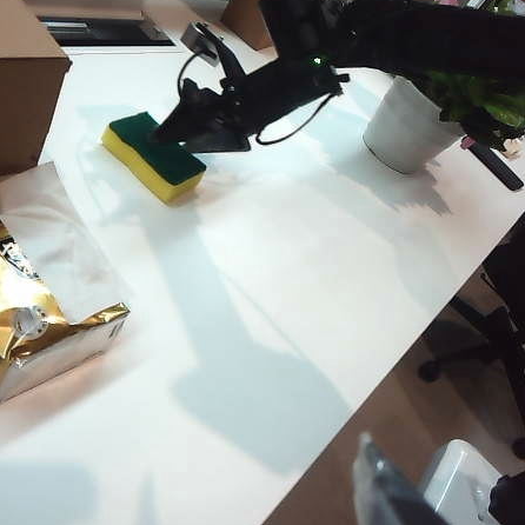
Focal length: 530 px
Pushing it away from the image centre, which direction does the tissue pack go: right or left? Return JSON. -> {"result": "left"}
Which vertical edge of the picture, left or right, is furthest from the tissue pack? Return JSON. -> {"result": "right"}
